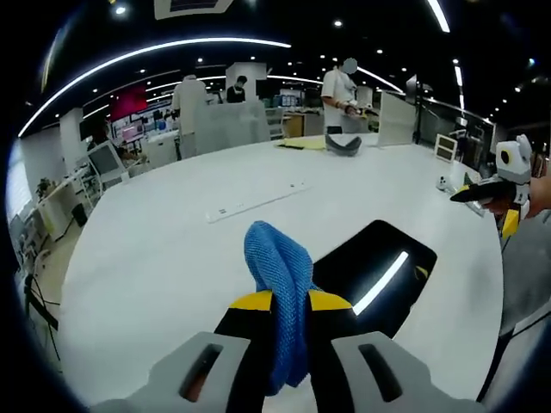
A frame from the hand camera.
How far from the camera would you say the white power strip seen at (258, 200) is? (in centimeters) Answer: It's 42.4 centimeters away.
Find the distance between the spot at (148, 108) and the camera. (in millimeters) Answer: 4217 millimeters, roughly.
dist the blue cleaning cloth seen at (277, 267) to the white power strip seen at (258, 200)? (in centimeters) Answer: Around 31.9 centimeters.
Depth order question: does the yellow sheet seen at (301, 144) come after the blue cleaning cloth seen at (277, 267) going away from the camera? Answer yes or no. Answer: yes
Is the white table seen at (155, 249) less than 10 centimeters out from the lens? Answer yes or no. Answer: no
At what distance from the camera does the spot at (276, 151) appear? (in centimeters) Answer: Roughly 79.7 centimeters from the viewpoint.
